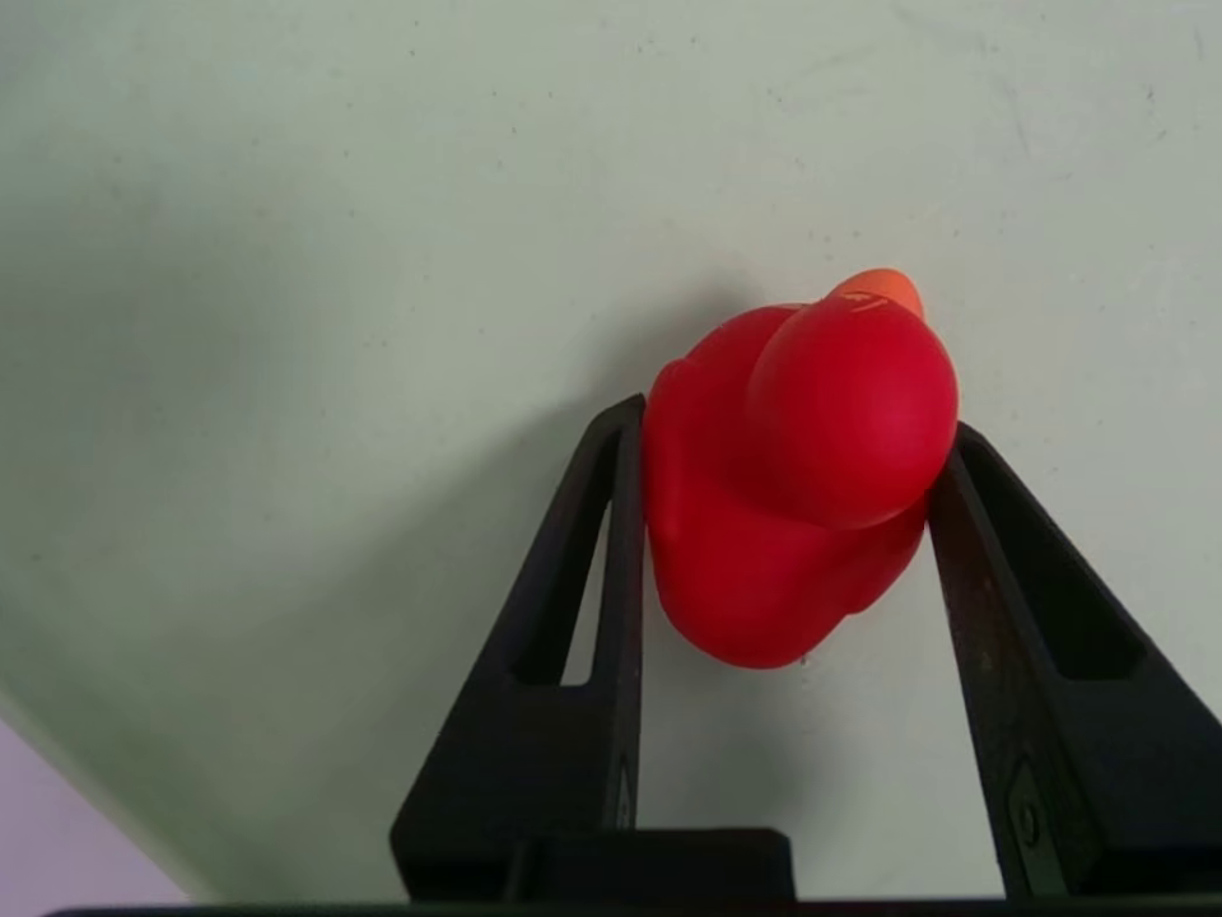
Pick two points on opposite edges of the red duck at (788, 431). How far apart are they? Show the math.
Physical span ~ 4.9 cm
Opposite edges: (748, 312), (850, 612)
Apparent span = sqrt((850 - 748)**2 + (612 - 312)**2) = 317 px
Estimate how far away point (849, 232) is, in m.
0.132
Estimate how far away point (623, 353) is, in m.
0.130
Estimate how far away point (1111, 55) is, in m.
0.135
